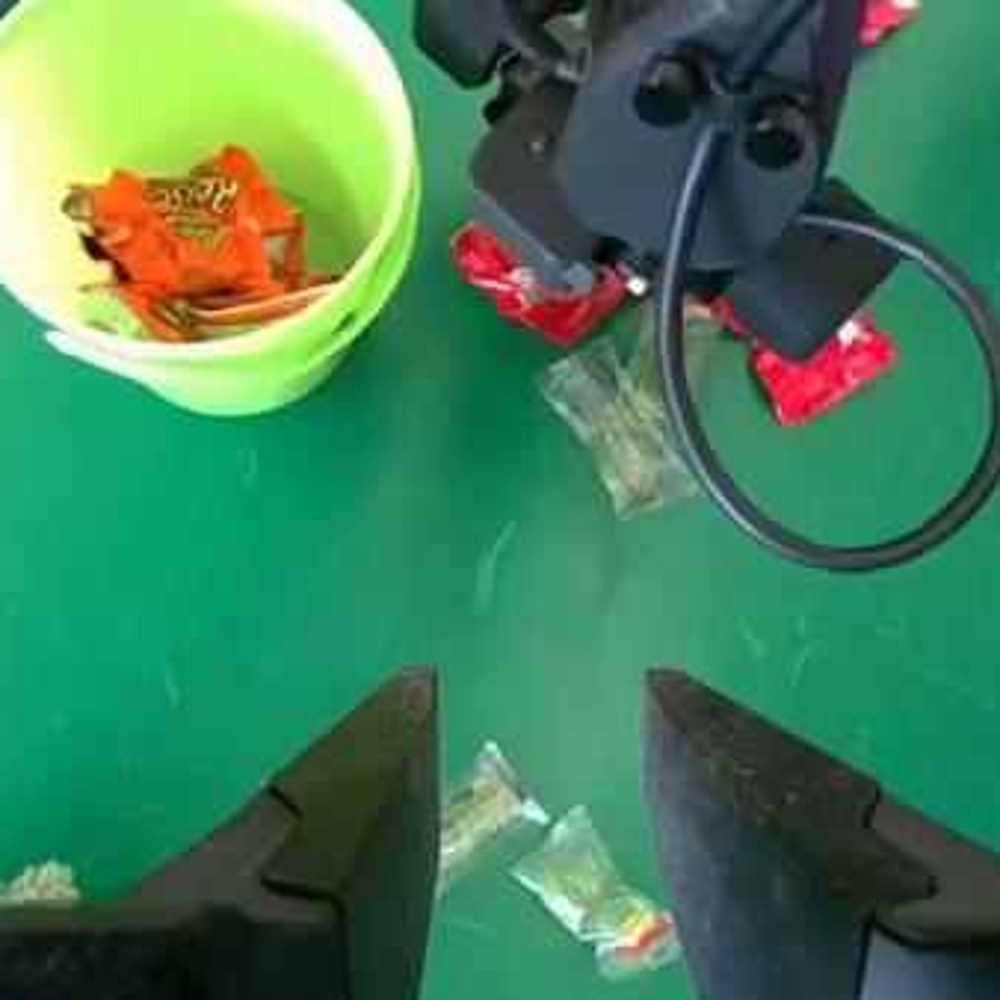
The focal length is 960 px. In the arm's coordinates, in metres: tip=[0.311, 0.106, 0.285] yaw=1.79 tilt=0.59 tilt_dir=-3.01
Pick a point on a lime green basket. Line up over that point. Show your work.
Lime green basket: at (110, 84)
Spot straight below the gripper: (442, 754)
Gap right in the image ≈ -0.127 m
Gap up in the image ≈ 0.236 m
Image right, in the arm's axes = (cos(yaw), sin(yaw)) = (cos(1.79), sin(1.79)) = (-0.217, 0.976)
Image up, in the arm's axes = (-sin(yaw), cos(yaw)) = (-0.976, -0.217)
Move = gap right * image right + gap up * image up = -0.127 * (-0.217, 0.976) + 0.236 * (-0.976, -0.217) = (-0.203, -0.175) m
Goal = tip + move = (0.311, 0.106) + (-0.203, -0.175) = (0.108, -0.069) m
Distance to move = sqrt((-0.203)^2 + (-0.175)^2) = 0.268 m
Lined up to begin with (within 0.02 m)? 0.268 >= 0.02, so no
